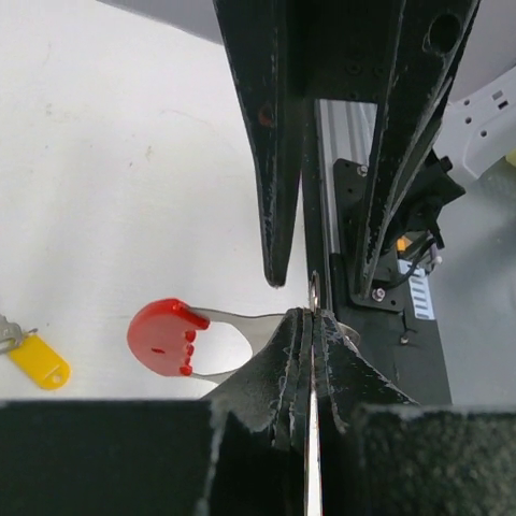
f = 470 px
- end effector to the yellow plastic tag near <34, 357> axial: 8 cm.
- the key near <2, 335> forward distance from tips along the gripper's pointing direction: 9 cm.
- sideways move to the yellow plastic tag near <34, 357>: Left 20 cm.
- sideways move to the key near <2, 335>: Left 22 cm.
